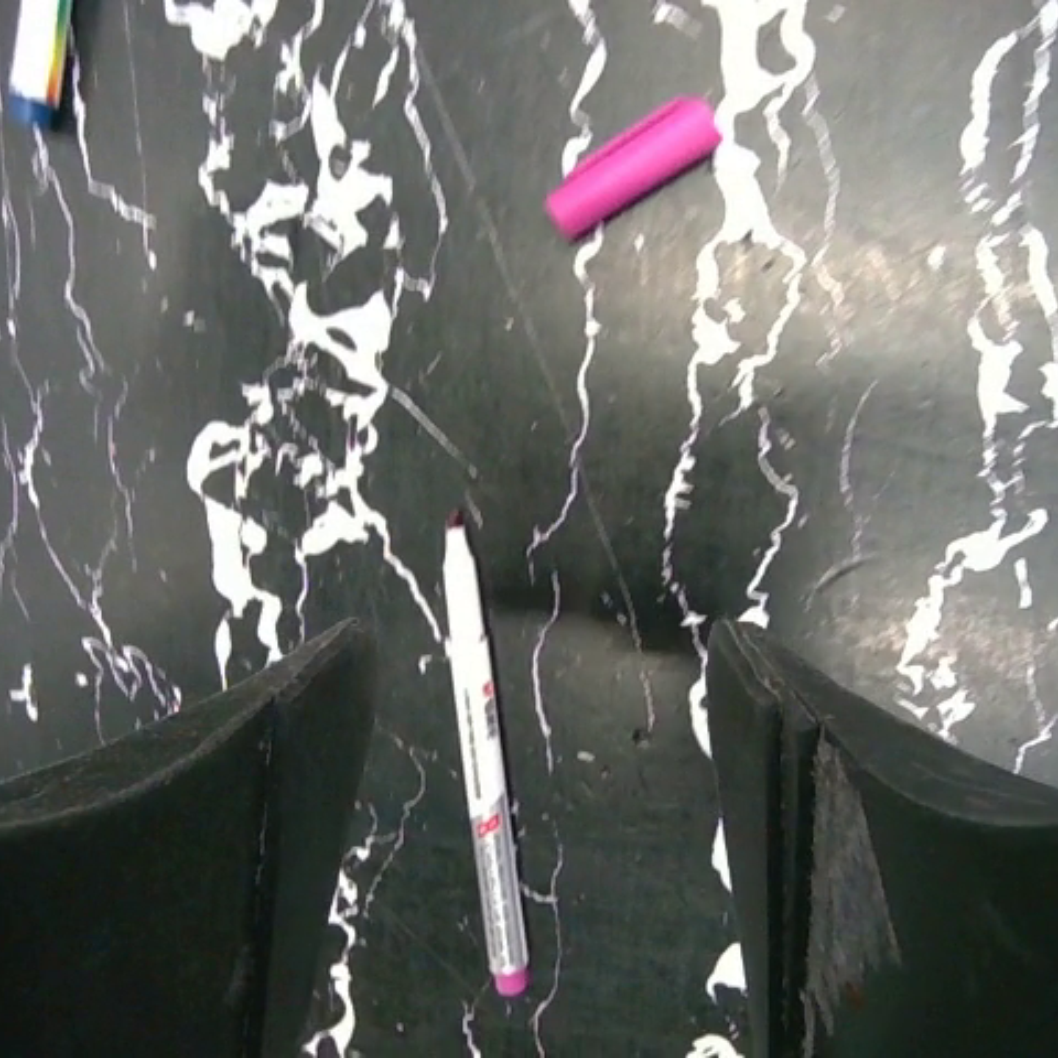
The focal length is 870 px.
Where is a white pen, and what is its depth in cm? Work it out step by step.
Position in the image: (470, 662)
Edges: (452, 517), (512, 994)
Span in the image = √((512 − 452)² + (994 − 517)²) = 481 px
Physical span ≈ 13.1 cm
Distance from the camera = focal length × physical span ÷ span in the image = 870 × 13.1 ÷ 481 = 23.7 cm
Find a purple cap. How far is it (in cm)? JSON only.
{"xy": [510, 986], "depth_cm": 23.5}
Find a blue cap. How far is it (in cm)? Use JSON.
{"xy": [29, 111], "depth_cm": 21.6}
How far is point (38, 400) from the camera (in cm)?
23.8
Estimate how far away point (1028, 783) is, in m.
0.078
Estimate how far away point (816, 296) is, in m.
0.200
